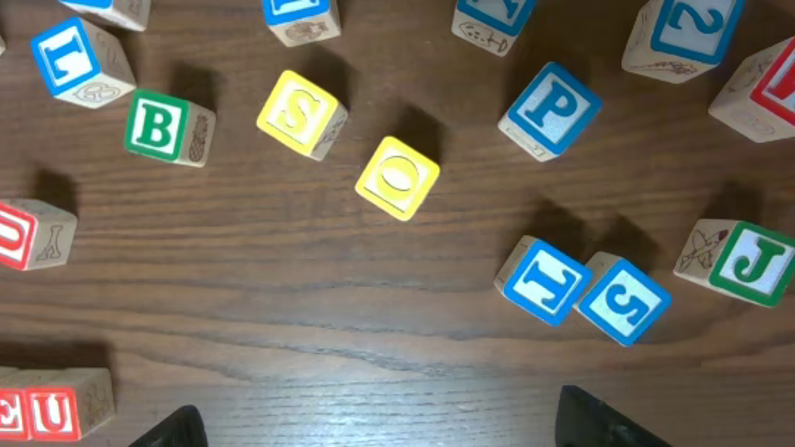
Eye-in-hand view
Query: Rotate the picture 90 degrees anticlockwise: which edge, bottom or top, is the green block at 761,256 now closer to?
Result: Top
Query: Is the x-value of the red-lettered wooden cube at 69,403 larger than that of the green block at 761,256 in the image?
Result: No
Query: Is pulling the red-lettered wooden cube at 69,403 to the right in the photo a way to move it away from the yellow cube at 398,175?
Result: No
Query: Would the yellow cube at 398,175 have a bigger row number than the green block at 761,256 in an image array where row 0 is the top?
Result: No
Query: Which of the green block at 761,256 or the red-lettered wooden cube at 69,403 survives longer if the picture is cropped upward from its bottom?
Result: The green block
